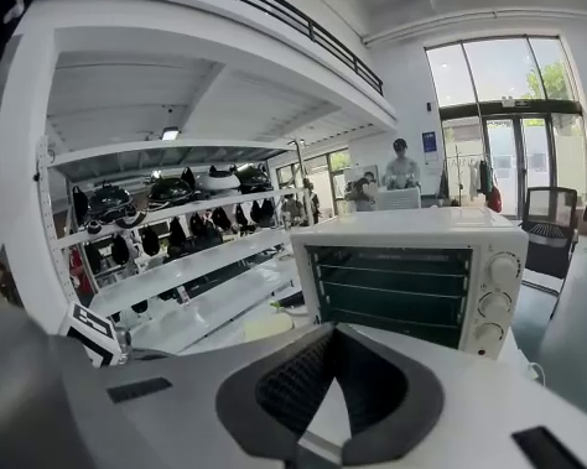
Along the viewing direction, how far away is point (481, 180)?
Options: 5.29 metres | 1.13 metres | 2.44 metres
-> 2.44 metres
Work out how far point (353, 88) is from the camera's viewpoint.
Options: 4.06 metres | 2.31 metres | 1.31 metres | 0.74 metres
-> 2.31 metres
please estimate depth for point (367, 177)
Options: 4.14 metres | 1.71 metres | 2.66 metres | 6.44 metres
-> 4.14 metres
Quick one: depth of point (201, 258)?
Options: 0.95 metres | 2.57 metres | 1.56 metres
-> 1.56 metres
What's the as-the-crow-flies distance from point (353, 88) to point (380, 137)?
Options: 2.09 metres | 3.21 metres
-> 2.09 metres
